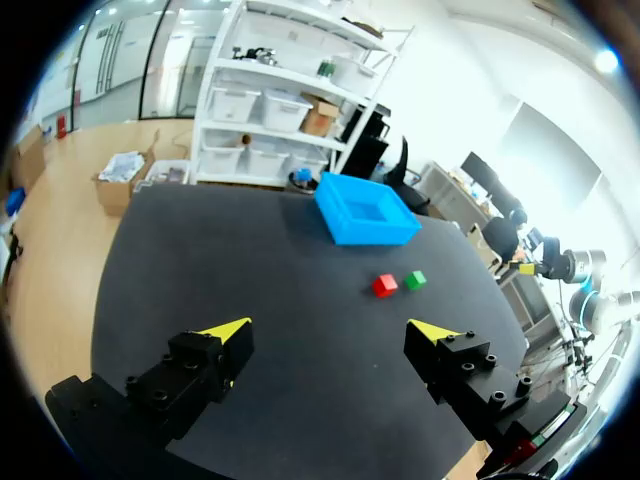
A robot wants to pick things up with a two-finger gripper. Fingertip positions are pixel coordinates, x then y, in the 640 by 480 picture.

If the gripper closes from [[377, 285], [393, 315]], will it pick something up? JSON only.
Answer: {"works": false, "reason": "finger_hits_object"}

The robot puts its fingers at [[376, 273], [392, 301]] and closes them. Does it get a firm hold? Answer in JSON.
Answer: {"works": true}

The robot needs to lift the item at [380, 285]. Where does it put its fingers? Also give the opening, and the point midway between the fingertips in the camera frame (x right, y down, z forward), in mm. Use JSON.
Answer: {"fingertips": [[373, 271], [394, 305]], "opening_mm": 78, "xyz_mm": [104, 83, 387]}

